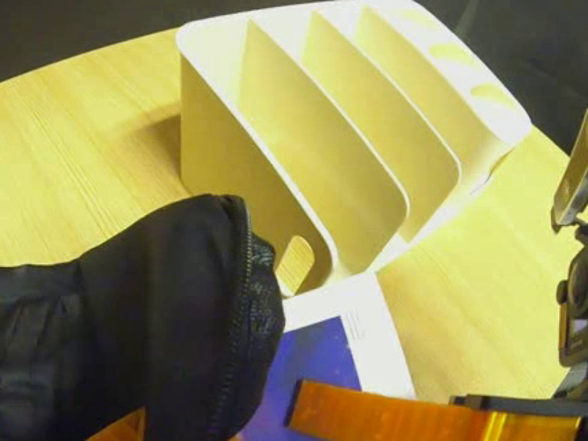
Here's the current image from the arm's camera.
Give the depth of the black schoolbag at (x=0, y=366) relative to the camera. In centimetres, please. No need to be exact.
23 cm from the camera.
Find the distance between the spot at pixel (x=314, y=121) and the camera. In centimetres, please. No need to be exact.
Its depth is about 37 cm.
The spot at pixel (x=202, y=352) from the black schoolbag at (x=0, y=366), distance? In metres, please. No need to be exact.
roughly 0.22 m
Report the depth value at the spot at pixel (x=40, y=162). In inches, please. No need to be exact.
15 in, roughly.
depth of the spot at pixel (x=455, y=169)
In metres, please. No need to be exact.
It's roughly 0.38 m from the lens.
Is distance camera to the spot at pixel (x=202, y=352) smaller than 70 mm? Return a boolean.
False
